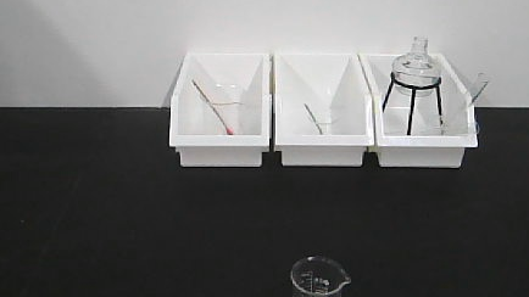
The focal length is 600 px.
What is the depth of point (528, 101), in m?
1.161
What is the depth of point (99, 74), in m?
1.119
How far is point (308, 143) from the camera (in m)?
0.931
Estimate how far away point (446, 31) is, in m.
1.092
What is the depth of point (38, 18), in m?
1.086
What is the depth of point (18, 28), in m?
1.095
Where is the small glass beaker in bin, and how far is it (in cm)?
(223, 95), 111.7 cm
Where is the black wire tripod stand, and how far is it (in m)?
(434, 85), 1.050 m
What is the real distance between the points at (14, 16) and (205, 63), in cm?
35.7
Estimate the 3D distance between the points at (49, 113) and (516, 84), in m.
0.891
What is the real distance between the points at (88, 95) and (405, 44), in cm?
60.1
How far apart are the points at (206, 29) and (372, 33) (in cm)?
30.1
